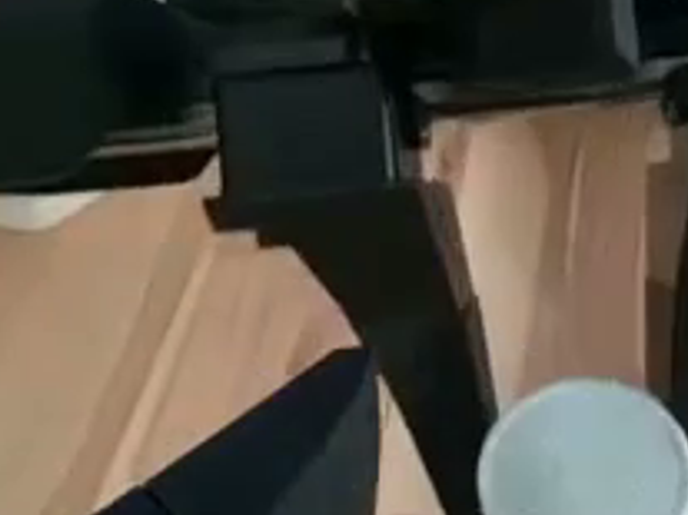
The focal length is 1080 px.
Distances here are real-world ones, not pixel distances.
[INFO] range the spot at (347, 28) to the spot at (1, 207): 294mm
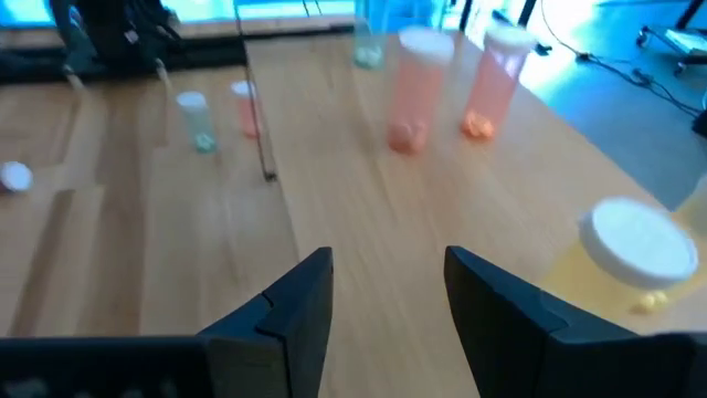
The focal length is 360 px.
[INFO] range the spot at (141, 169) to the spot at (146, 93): 157mm
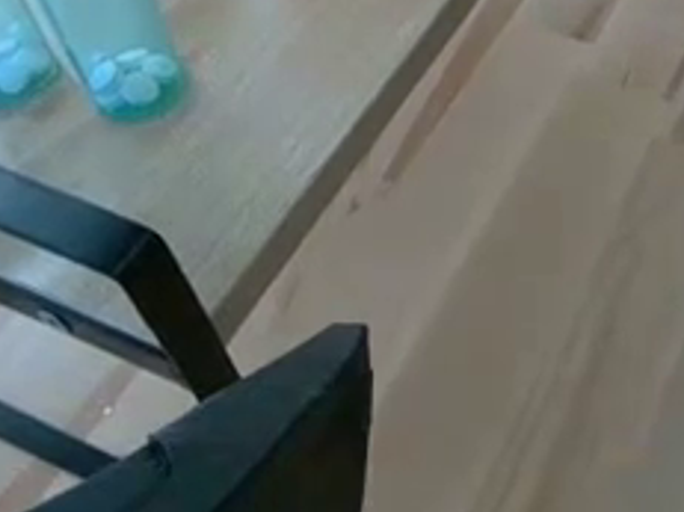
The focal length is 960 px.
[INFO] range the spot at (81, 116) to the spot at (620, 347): 197mm
